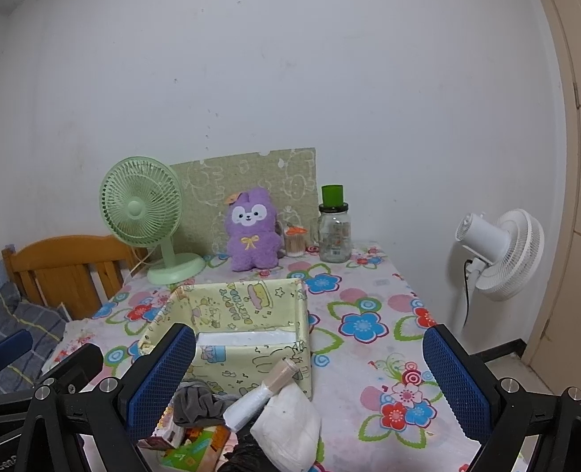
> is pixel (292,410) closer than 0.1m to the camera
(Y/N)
N
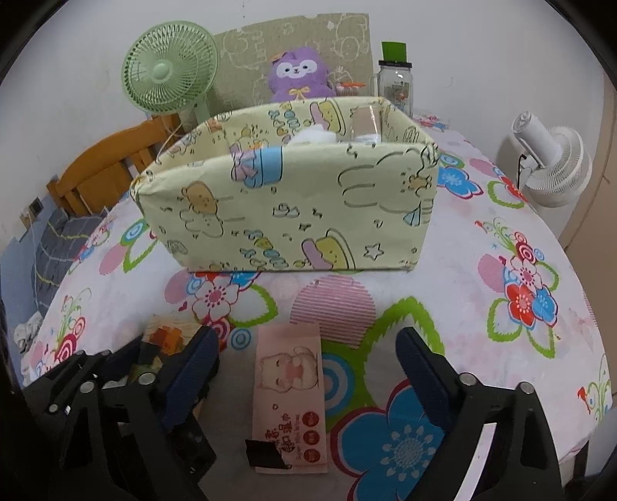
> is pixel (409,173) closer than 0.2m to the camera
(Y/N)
Y
